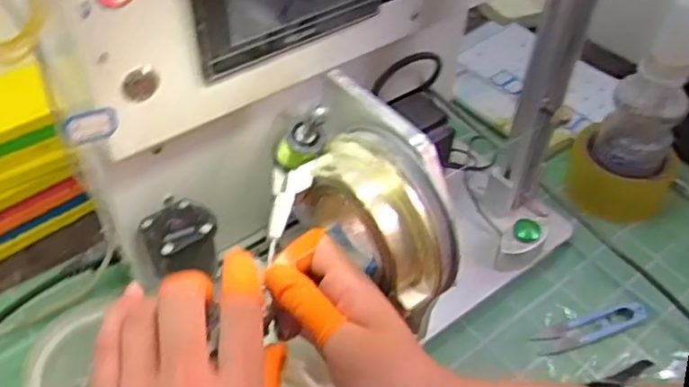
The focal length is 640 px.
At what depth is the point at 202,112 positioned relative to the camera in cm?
40.3

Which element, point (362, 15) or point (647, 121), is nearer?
point (362, 15)

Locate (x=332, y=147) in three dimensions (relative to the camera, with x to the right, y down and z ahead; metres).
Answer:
(-0.008, -0.030, 0.410)

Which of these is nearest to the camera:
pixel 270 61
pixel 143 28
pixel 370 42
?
pixel 143 28

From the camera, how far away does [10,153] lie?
540 mm

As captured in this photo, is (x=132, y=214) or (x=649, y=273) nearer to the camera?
(x=132, y=214)

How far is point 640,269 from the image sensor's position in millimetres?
570

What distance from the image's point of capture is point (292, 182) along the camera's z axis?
40.3 cm

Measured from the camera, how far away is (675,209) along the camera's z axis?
2.064 ft

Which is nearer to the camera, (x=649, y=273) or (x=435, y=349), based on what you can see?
(x=435, y=349)

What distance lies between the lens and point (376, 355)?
0.357 m

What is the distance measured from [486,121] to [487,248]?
195 millimetres

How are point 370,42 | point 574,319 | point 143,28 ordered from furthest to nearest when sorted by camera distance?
point 574,319 → point 370,42 → point 143,28

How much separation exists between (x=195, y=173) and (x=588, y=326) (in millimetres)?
346

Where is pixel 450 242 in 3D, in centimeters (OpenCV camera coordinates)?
(6.3, 2.9, 37.7)

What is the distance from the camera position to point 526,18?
2.731ft

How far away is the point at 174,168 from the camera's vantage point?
1.558ft

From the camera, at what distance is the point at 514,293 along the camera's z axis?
557 millimetres

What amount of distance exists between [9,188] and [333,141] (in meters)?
0.317

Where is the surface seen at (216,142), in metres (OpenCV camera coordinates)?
(-0.097, -0.039, 0.483)

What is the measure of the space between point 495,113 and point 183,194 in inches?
14.89

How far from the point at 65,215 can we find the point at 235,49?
29.9 cm

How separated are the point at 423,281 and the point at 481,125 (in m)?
0.366
